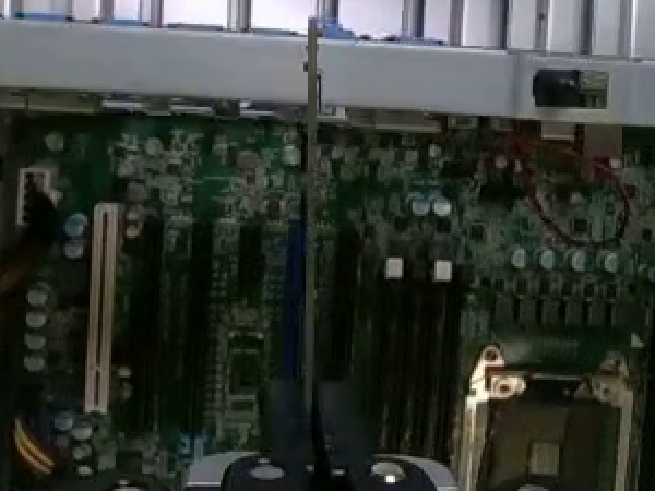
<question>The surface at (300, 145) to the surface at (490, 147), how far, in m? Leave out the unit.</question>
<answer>0.08</answer>
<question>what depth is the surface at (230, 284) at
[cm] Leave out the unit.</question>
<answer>37</answer>
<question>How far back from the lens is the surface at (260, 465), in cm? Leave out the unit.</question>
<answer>12</answer>
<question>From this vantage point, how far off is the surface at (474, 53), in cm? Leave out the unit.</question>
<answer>22</answer>
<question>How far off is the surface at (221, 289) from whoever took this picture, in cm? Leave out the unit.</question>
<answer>37</answer>
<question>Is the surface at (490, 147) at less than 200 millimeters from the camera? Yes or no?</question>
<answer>No.</answer>
